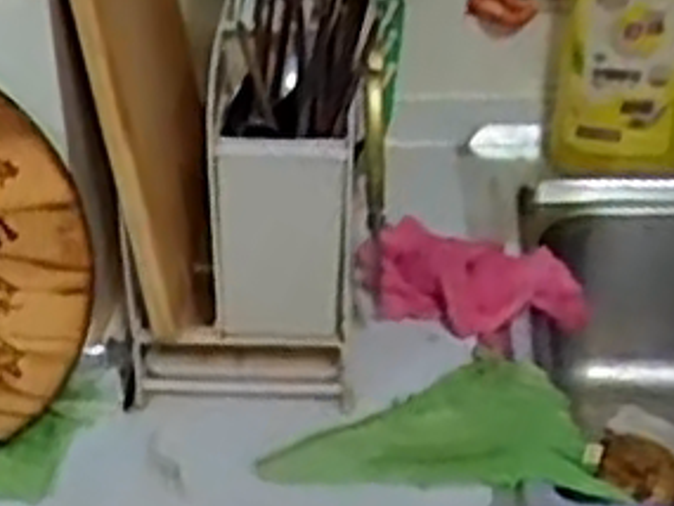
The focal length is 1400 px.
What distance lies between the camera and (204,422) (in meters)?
1.019

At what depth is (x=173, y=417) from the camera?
101.5cm

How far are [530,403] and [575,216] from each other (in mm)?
398

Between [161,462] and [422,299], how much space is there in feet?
0.899

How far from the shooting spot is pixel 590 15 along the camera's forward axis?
4.295 ft

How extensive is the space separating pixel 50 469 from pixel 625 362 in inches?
24.37

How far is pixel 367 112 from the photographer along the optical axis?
973mm

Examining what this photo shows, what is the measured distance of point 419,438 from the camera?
1.013 metres

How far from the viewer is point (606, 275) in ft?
3.970

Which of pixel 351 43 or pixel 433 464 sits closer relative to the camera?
pixel 351 43

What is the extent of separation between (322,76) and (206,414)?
273 mm

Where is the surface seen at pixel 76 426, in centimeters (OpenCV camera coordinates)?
(-18.9, 12.7, 100.4)

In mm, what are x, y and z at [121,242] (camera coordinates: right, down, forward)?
(-149, -8, 962)

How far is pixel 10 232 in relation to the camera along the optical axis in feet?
2.987

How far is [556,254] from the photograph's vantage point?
117.1cm

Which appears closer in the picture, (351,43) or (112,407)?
(351,43)

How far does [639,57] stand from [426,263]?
0.320 m

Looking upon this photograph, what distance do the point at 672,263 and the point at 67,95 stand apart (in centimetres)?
56.7

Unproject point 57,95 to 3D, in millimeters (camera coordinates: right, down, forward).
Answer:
(-179, -102, 891)

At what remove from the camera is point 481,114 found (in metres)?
1.457
